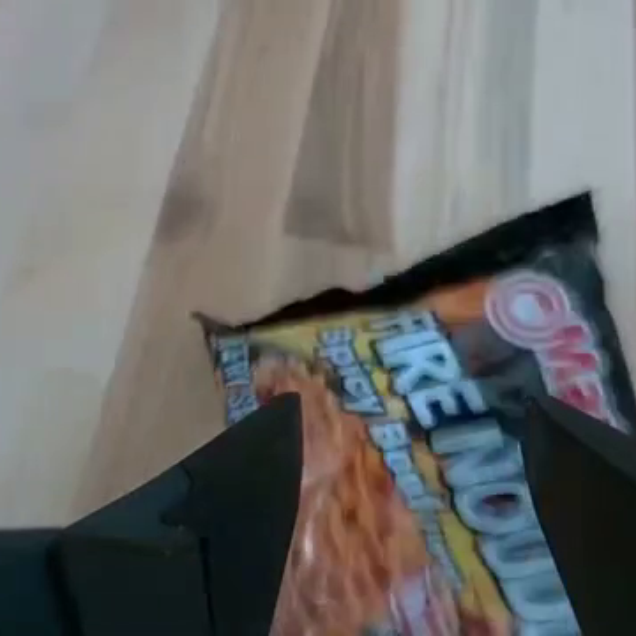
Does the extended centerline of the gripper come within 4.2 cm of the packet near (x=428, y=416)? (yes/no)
Yes.
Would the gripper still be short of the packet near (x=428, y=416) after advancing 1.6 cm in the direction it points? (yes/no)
Yes.
